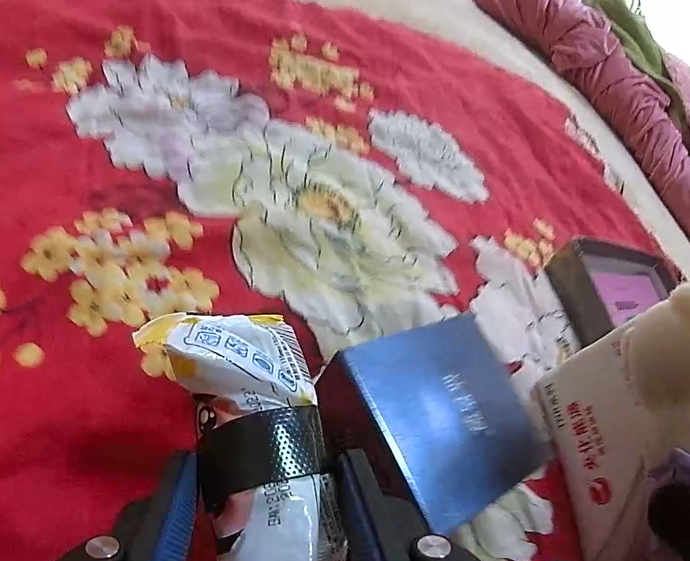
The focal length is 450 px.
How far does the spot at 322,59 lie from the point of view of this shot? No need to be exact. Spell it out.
Sixteen inches
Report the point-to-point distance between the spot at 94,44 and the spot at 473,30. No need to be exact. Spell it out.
Thirty inches
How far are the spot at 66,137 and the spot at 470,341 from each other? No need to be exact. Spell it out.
Ten inches
